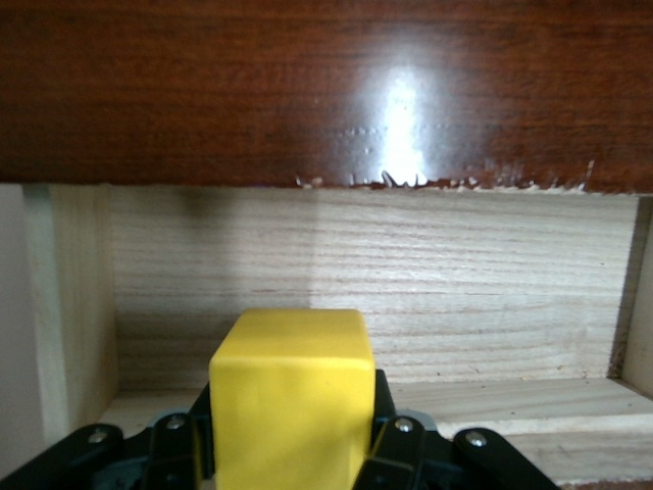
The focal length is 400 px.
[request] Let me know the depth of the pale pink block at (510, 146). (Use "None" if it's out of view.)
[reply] None
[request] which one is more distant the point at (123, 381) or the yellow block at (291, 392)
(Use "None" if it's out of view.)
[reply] the point at (123, 381)
